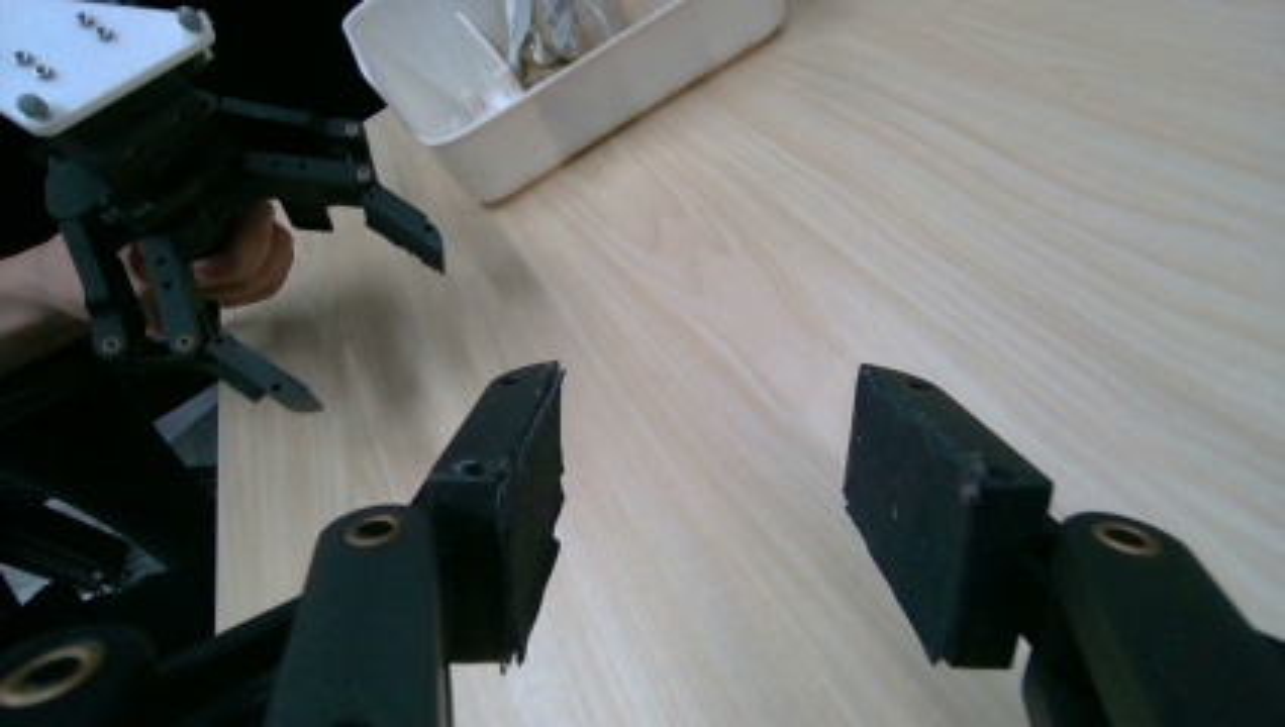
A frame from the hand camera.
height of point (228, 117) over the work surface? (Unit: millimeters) 120
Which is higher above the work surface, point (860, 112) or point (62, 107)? point (62, 107)
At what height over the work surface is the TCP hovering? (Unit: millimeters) 103
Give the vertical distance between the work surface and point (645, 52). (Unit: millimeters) 38
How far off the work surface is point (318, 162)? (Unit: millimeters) 94
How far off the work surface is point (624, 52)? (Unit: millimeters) 44
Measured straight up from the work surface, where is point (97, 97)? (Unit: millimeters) 153
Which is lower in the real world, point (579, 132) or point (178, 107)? point (579, 132)
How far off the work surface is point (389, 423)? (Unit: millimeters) 0
